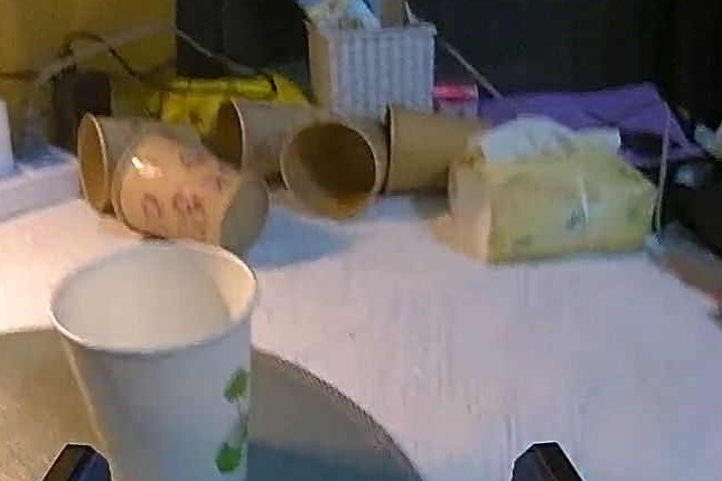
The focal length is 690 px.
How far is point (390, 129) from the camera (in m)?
0.50
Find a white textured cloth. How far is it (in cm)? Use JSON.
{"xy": [545, 366], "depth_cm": 33.1}
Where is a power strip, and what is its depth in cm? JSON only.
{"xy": [25, 187], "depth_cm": 51.2}
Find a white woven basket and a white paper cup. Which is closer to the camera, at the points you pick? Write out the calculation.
White woven basket: at (372, 69), depth ≈ 56.7 cm
White paper cup: at (170, 377), depth ≈ 20.7 cm
Comparison: 20.7 < 56.7
Closer to the camera: white paper cup
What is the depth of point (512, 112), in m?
0.60
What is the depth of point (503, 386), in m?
0.32
